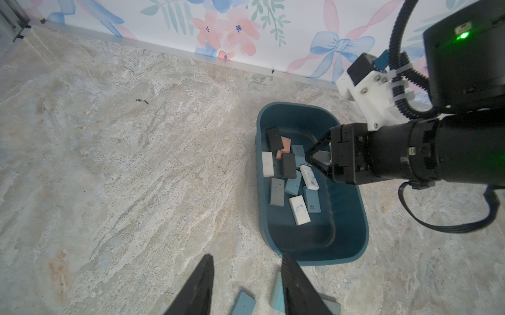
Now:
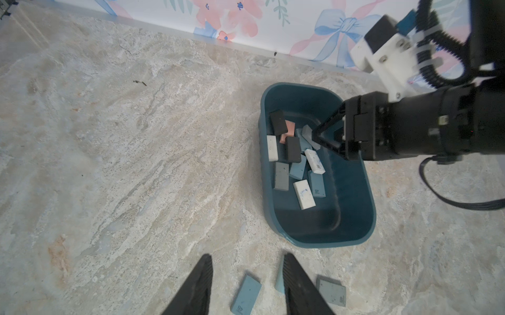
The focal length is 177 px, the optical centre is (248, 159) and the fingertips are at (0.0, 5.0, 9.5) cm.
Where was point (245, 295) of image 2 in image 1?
[240, 312]
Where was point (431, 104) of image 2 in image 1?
[403, 135]
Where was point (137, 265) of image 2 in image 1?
[135, 280]
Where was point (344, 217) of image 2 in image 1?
[339, 233]
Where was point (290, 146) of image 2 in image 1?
[286, 162]
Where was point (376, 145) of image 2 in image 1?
[356, 171]
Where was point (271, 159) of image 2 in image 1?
[266, 175]
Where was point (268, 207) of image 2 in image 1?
[263, 222]
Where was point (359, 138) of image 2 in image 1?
[342, 164]
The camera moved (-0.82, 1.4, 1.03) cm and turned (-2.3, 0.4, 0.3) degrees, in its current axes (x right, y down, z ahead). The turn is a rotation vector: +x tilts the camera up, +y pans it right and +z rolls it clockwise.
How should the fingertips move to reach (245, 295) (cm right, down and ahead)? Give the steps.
Match in image 1: (240, 312)
Lens distortion: small
With the camera's turn undone = (240, 312) rotated by (2.3, -0.4, -0.3) degrees = (240, 300)
Disparity in x = 240 - 245 = -5 px, too small to triangulate
Estimated depth ≈ 23.5 cm
Right of the camera ≈ -0.4 cm
Down from the camera ≈ 16.9 cm
From the fingertips = (right, down, depth) - fingertips = (-0.4, 16.9, 23.5) - (0.0, 5.0, 9.5) = (-0.4, 11.9, 14.0) cm
Would the fingertips close on that exact spot? no
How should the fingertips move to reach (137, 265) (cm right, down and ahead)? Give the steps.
Match in image 1: (135, 280)
Lens distortion: small
With the camera's turn undone = (135, 280) rotated by (2.3, -0.4, -0.3) degrees = (137, 271)
Disparity in y = 271 - 265 = 6 px, too small to triangulate
Estimated depth ≈ 22.9 cm
Right of the camera ≈ -14.4 cm
Down from the camera ≈ 12.8 cm
From the fingertips = (right, down, depth) - fingertips = (-14.4, 12.8, 22.9) - (0.0, 5.0, 9.5) = (-14.4, 7.8, 13.4) cm
Would the fingertips close on that exact spot? no
